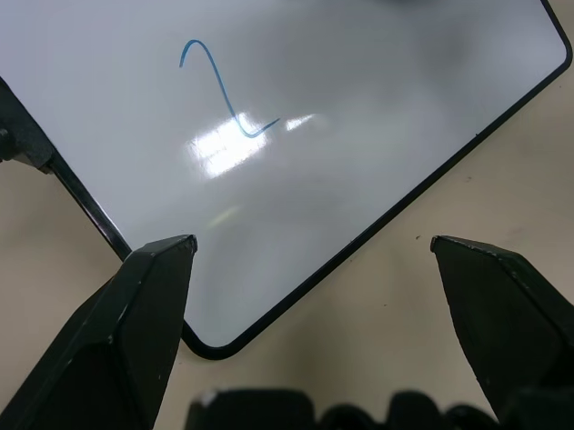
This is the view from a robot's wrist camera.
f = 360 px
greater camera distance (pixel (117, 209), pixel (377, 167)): pixel (377, 167)
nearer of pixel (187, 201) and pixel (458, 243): pixel (458, 243)
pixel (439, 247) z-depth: 10.4cm
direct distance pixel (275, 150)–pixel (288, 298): 6.3cm
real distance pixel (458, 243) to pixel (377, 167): 8.1cm
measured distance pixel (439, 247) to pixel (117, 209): 11.1cm
